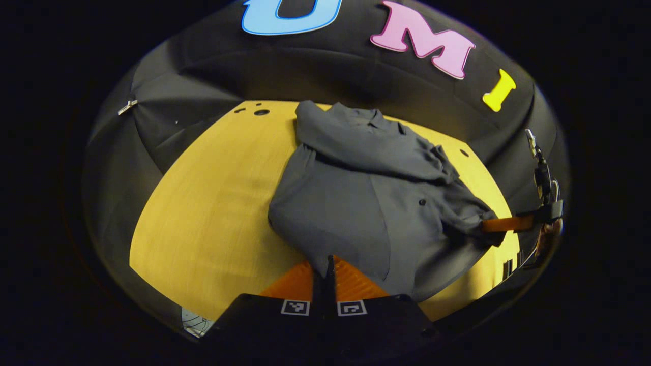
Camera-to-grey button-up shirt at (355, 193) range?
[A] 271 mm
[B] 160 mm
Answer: A
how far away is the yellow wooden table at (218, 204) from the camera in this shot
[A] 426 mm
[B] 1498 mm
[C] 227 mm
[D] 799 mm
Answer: C
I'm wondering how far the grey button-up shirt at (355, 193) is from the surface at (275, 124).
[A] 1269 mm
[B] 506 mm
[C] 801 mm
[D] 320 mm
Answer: D
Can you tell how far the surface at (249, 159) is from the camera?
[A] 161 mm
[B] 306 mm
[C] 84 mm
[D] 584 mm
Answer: B
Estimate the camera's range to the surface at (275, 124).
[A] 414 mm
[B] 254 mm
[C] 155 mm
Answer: A
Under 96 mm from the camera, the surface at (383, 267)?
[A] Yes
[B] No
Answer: B
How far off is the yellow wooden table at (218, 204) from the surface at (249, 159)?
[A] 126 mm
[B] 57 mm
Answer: A
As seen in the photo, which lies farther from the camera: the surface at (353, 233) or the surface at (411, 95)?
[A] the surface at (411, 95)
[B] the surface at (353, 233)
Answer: A
